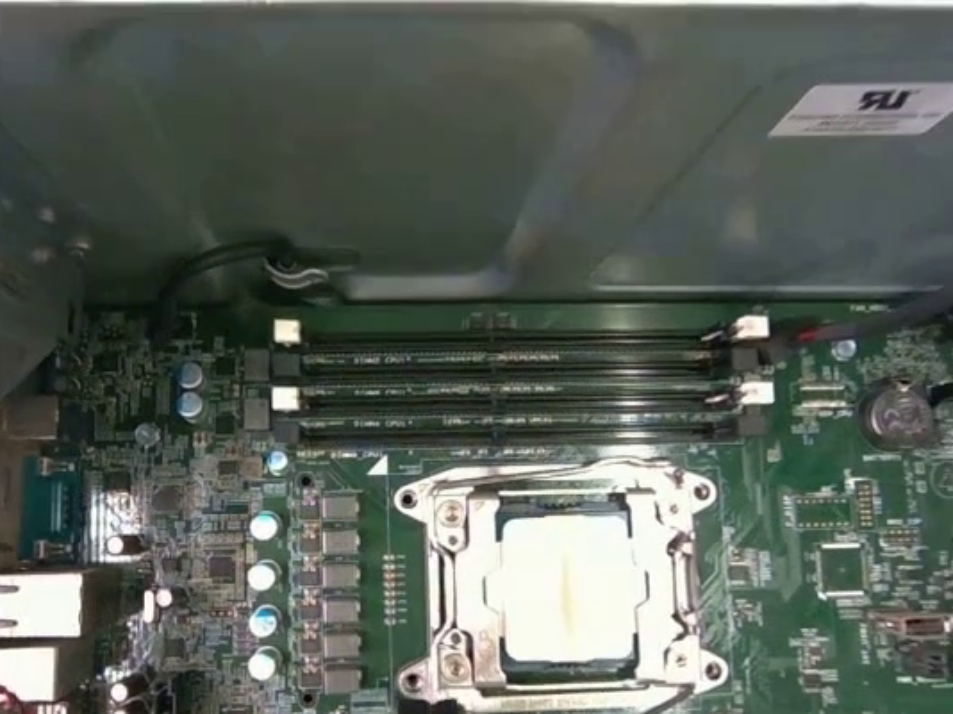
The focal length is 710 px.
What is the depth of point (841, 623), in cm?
22.3
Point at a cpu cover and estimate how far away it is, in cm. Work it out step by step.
Pixel: (447, 591)
Opposite edges: (430, 591), (695, 584)
Apparent size = sqrt((695 - 430)^2 + (591 - 584)^2) = 265 px
True size: about 8.2 cm
Distance = focal length * true size / apparent size = 710 * 8.2 / 265 = 22.0 cm
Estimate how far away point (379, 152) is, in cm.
14.3
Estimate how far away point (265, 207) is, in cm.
16.7
